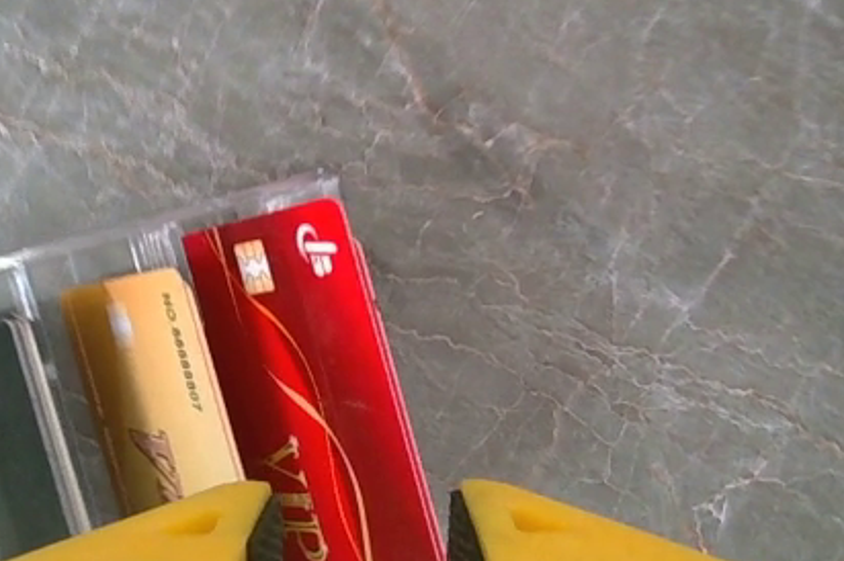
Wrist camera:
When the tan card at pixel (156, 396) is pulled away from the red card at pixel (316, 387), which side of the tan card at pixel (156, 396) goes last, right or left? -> right
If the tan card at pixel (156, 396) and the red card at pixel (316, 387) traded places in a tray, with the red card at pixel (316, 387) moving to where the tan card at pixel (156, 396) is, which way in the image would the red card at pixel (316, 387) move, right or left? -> left
